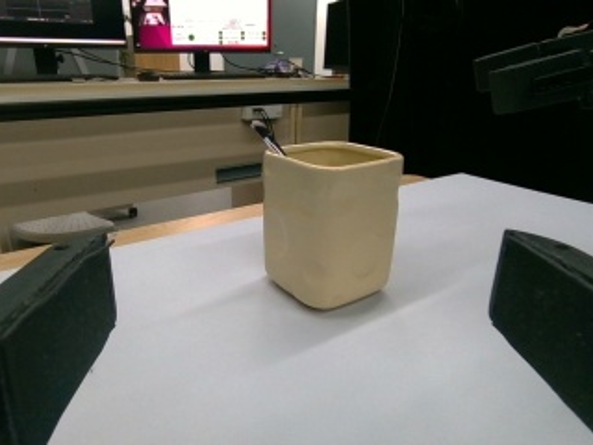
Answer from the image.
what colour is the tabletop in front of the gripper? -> the tabletop is white or very light grey.
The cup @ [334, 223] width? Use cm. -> That'd be about 9.9cm.
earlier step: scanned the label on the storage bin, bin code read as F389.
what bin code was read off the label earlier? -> the bin code read earlier was F389.
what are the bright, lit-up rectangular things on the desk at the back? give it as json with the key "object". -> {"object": "computer monitors"}
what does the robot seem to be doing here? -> it looks like the open gripper is lining up to grab the object standing on the table.
